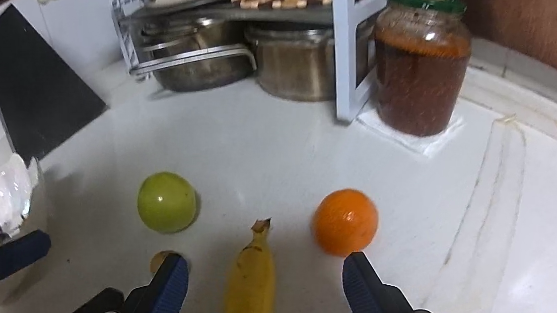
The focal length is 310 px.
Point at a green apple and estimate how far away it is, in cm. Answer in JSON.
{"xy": [167, 197], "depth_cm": 22.1}
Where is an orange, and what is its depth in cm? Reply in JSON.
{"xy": [347, 217], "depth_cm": 18.6}
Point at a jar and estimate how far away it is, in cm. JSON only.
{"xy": [421, 35], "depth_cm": 22.4}
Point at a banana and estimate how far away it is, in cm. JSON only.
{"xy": [253, 280], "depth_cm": 17.6}
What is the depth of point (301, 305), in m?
0.18
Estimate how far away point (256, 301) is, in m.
0.17
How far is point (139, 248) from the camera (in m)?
0.24
